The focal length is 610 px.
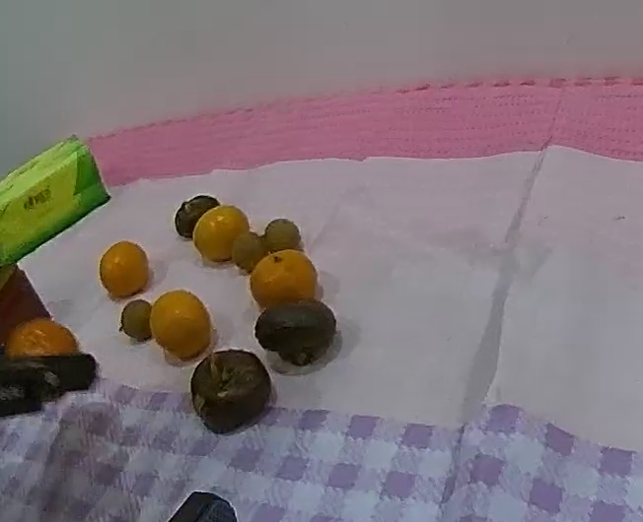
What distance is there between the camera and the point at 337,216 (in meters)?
0.431

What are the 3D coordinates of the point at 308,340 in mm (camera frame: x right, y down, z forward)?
(-7, 40, 306)

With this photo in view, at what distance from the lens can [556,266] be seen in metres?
0.307

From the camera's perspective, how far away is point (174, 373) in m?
0.347

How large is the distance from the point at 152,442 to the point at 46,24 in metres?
0.669

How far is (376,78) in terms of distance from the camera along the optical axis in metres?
0.609

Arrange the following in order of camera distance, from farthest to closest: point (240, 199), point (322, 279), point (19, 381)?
point (240, 199) > point (322, 279) > point (19, 381)

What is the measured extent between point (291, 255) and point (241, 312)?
0.165 feet

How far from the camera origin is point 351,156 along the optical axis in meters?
0.505

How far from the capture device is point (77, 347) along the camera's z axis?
0.301 m

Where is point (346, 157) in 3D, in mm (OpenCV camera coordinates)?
(19, -86, 503)

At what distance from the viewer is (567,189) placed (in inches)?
14.55

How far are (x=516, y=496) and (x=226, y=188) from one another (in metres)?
0.388

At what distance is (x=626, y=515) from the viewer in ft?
0.629

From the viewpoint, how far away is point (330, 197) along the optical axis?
45.6 cm

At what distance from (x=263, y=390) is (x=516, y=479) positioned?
136 millimetres

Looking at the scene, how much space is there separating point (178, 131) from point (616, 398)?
0.589 m

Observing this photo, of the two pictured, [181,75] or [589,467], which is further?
[181,75]

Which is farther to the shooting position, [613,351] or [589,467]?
[613,351]

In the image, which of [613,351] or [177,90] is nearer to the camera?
[613,351]

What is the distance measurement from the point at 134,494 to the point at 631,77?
0.519 m

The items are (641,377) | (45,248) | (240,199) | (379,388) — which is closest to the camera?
(641,377)

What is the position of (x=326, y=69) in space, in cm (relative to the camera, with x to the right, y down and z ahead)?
(-0.2, -20.2, 62.5)
